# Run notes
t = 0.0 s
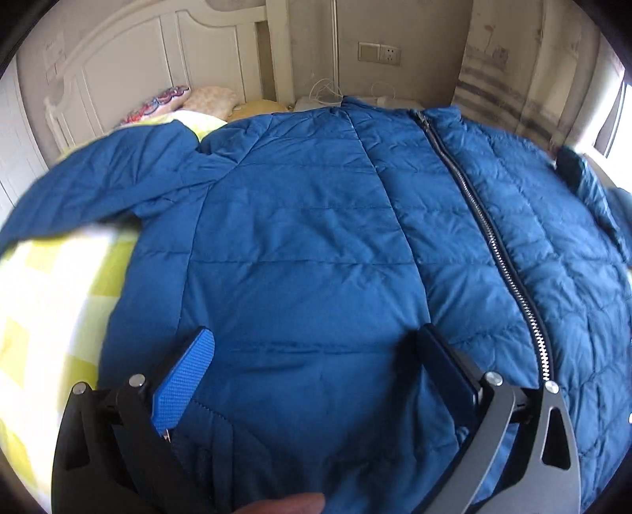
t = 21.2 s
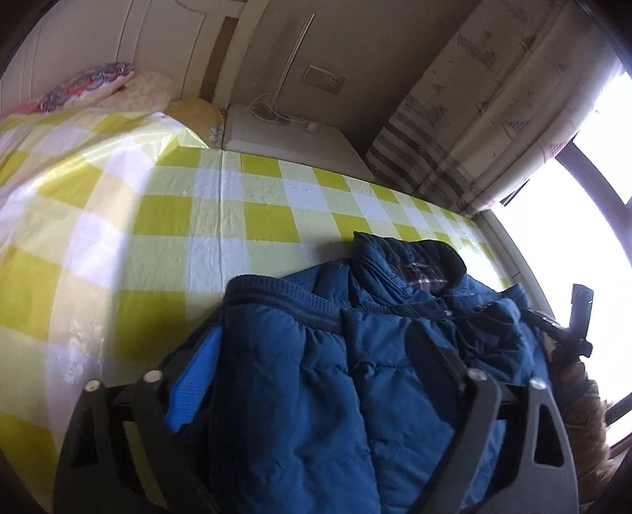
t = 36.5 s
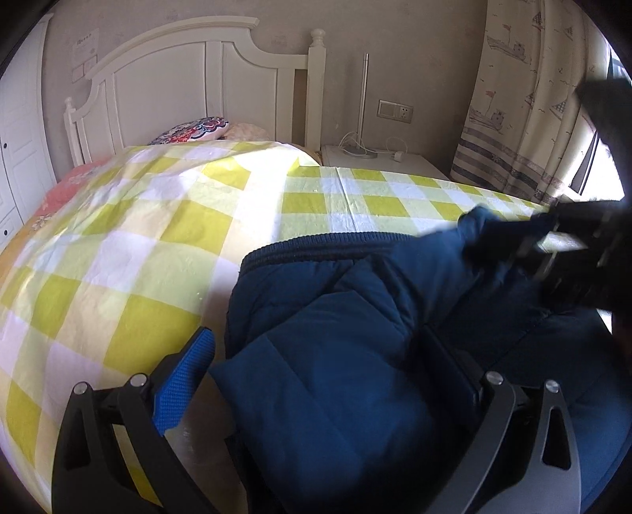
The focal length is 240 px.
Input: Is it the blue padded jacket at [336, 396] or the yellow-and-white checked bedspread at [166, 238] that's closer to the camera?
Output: Weighing the blue padded jacket at [336, 396] against the yellow-and-white checked bedspread at [166, 238] for camera distance, the nearer is the blue padded jacket.
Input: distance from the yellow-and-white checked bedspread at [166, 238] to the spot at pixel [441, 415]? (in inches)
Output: The vector from the yellow-and-white checked bedspread at [166, 238] to the spot at pixel [441, 415] has a length of 8.2 inches.
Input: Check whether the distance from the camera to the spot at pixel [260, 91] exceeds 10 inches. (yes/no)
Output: yes
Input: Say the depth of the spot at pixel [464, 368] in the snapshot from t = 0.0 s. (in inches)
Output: The estimated depth of the spot at pixel [464, 368] in the snapshot from t = 0.0 s from the camera is 3.0 inches.
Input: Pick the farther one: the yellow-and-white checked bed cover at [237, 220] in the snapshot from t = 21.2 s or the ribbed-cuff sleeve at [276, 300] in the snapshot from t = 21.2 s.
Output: Of the pair the yellow-and-white checked bed cover at [237, 220] in the snapshot from t = 21.2 s and the ribbed-cuff sleeve at [276, 300] in the snapshot from t = 21.2 s, the one farther out is the yellow-and-white checked bed cover.
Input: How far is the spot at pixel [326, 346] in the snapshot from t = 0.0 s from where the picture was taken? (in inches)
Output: The spot at pixel [326, 346] in the snapshot from t = 0.0 s lies at roughly 4.8 inches from the camera.
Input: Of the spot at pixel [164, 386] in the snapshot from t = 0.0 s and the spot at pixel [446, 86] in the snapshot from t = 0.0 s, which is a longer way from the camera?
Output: Measured from the camera, the farther of the spot at pixel [164, 386] in the snapshot from t = 0.0 s and the spot at pixel [446, 86] in the snapshot from t = 0.0 s is the spot at pixel [446, 86] in the snapshot from t = 0.0 s.
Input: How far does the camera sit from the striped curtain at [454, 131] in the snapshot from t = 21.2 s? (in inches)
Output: The striped curtain at [454, 131] in the snapshot from t = 21.2 s lies at roughly 26.7 inches from the camera.
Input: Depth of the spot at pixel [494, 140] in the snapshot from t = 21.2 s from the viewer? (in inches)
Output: The range from the camera to the spot at pixel [494, 140] in the snapshot from t = 21.2 s is 20.4 inches.
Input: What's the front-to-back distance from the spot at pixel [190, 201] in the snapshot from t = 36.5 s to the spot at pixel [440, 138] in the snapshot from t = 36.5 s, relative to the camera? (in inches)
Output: The distance from the camera to the spot at pixel [440, 138] in the snapshot from t = 36.5 s exceeds that to the spot at pixel [190, 201] in the snapshot from t = 36.5 s by 31.2 inches.
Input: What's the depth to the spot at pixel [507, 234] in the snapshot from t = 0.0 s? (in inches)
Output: The estimated depth of the spot at pixel [507, 234] in the snapshot from t = 0.0 s from the camera is 6.3 inches.
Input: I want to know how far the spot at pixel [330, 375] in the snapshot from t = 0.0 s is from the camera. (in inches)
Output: The spot at pixel [330, 375] in the snapshot from t = 0.0 s has a depth from the camera of 4.5 inches.
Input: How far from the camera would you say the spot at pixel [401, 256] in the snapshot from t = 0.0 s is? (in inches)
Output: The camera's distance to the spot at pixel [401, 256] in the snapshot from t = 0.0 s comes out to 6.1 inches.
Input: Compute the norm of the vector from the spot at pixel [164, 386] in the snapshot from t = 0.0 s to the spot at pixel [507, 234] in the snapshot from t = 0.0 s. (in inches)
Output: Taking depth into account, the spot at pixel [164, 386] in the snapshot from t = 0.0 s and the spot at pixel [507, 234] in the snapshot from t = 0.0 s are 9.7 inches apart.
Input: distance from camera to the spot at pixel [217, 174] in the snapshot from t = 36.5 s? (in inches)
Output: Relative to the camera, the spot at pixel [217, 174] in the snapshot from t = 36.5 s sits at a depth of 9.7 inches.
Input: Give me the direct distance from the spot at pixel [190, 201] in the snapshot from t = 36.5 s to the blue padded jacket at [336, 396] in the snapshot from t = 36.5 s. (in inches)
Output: The direct distance between the spot at pixel [190, 201] in the snapshot from t = 36.5 s and the blue padded jacket at [336, 396] in the snapshot from t = 36.5 s works out to 8.0 inches.
